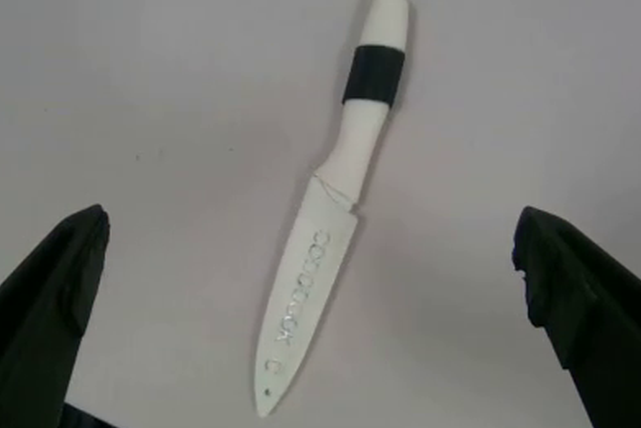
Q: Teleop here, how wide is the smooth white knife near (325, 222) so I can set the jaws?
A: 21 mm
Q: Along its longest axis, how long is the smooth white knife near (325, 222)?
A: 196 mm
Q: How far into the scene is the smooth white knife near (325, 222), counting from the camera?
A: 242 mm
